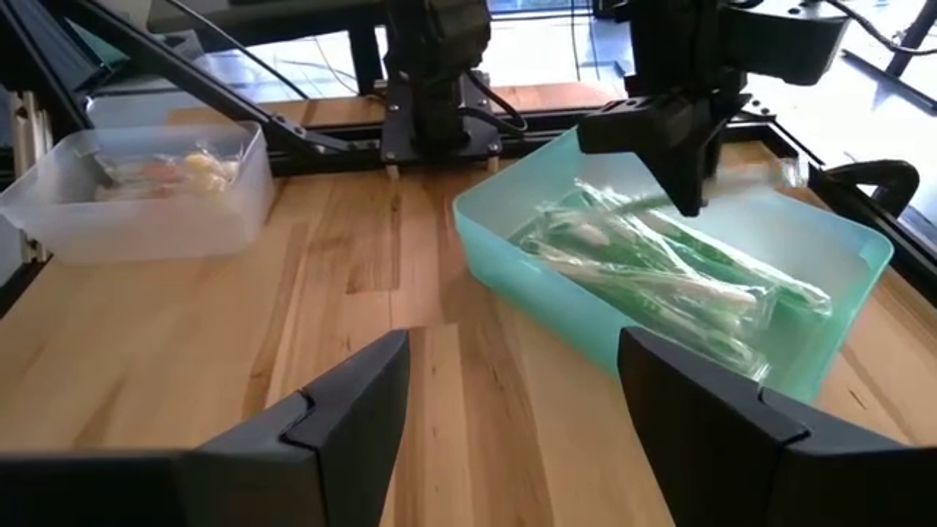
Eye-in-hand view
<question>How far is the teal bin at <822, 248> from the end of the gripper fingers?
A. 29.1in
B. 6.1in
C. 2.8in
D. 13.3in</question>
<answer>D</answer>
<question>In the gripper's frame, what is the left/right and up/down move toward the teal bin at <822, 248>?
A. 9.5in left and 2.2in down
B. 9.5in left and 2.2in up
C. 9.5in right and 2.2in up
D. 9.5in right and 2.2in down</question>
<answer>D</answer>
